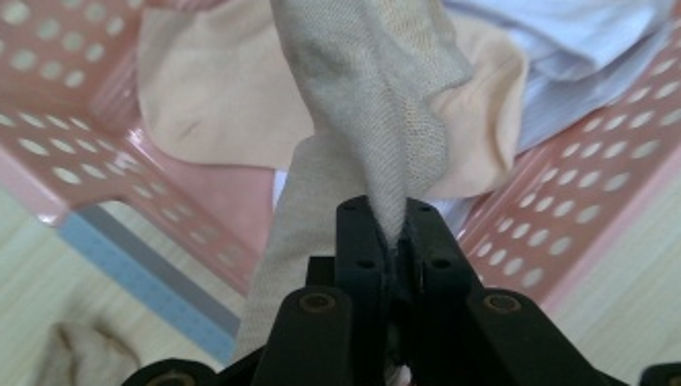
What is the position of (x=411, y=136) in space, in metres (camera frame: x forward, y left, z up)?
(0.132, -0.021, 0.017)

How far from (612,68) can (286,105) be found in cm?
14.9

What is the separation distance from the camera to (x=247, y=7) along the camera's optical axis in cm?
21.1

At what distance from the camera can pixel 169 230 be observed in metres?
0.18

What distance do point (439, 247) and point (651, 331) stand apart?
0.22 meters

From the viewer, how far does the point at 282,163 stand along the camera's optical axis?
0.22 metres

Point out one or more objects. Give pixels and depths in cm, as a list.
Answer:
- peach cloth [218, 89]: 21.8 cm
- beige sock [362, 89]: 10.9 cm
- white cloth [575, 27]: 18.6 cm
- basket [3, 79]: 16.7 cm

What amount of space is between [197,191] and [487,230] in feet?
0.47

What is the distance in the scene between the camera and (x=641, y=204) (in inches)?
5.77

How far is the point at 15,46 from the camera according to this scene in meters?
0.16

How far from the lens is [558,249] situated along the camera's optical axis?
6.29 inches

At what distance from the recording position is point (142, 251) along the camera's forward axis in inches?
5.98

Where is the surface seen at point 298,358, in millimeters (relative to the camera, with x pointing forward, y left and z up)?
(60, 6, -23)

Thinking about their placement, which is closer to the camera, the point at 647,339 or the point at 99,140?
the point at 99,140

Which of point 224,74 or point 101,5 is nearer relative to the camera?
point 101,5

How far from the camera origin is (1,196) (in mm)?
229

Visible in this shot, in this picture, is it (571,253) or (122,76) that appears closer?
(571,253)

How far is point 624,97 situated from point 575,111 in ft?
0.07
